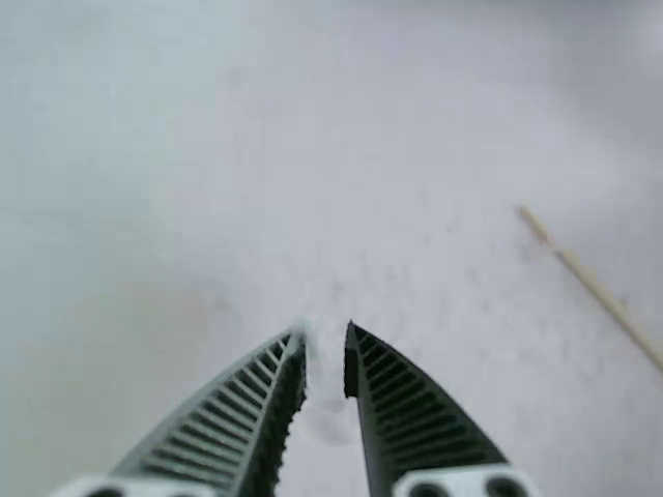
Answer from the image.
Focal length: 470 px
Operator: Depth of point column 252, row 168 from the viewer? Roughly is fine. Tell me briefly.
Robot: About 13 inches.
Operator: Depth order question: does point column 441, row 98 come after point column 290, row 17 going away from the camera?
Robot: no
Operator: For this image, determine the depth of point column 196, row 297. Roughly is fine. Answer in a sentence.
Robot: It's about 12 inches away.
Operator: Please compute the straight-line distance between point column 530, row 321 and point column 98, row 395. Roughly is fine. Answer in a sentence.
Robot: I get 10 inches.
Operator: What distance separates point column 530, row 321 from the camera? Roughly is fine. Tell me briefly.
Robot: About 10 inches.
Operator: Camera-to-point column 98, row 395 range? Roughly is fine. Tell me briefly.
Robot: Depth: 11 inches.
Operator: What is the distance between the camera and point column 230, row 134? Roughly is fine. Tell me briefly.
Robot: 14 inches.
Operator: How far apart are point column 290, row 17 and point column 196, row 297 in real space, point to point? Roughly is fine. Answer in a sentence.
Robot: My estimate is 10 inches.
